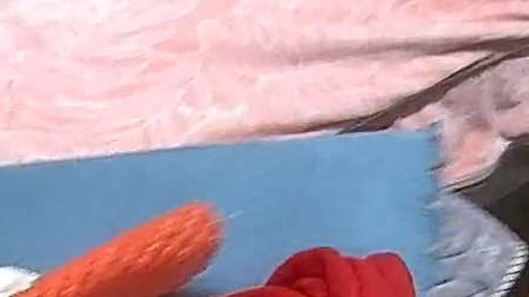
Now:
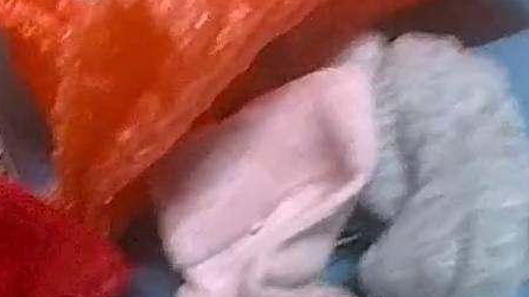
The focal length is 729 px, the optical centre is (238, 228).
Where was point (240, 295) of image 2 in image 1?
out of view
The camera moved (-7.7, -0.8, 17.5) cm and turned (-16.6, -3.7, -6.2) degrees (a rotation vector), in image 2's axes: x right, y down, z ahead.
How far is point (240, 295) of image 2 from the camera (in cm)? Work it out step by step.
Same point in image 1: out of view, so can't triangulate
Depth by eye ≈ 11.6 cm
